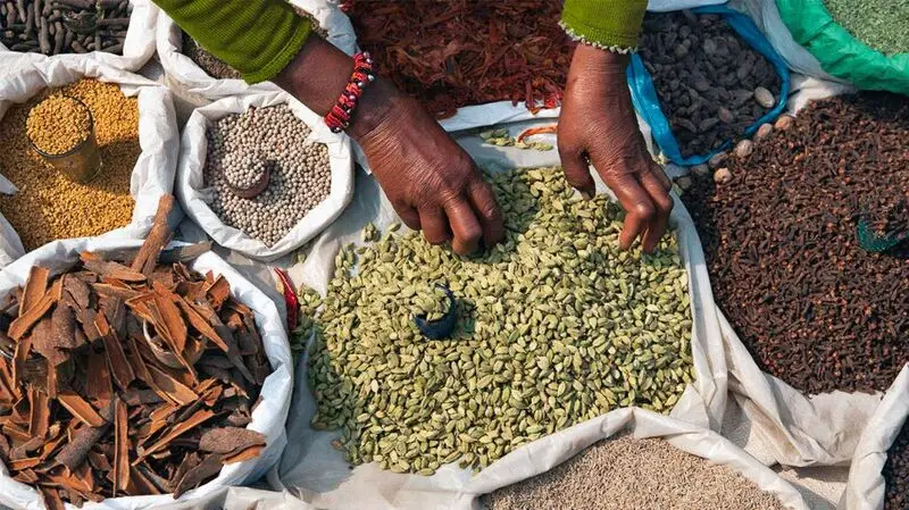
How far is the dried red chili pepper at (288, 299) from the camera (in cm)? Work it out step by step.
Edge pixels: (278, 267), (293, 331)
Physical size ≈ 18.8 cm
Apparent size = sqrt((293 - 278)^2 + (331 - 267)^2) = 66 px
Focal length ≈ 830 px
Distance = focal length * physical size / apparent size = 830 * 18.8 / 66 = 236.4 cm
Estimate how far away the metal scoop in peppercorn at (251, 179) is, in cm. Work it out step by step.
Edge pixels: (224, 178), (270, 178)
Physical size ≈ 13.5 cm
Apparent size = 270 - 224 = 46 px
Distance = focal length * physical size / apparent size = 830 * 13.5 / 46 = 243.6 cm
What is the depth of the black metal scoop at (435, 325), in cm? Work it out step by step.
Edge pixels: (438, 284), (438, 339)
Physical size ≈ 14.3 cm
Apparent size = 339 - 284 = 55 px
Distance = focal length * physical size / apparent size = 830 * 14.3 / 55 = 215.8 cm
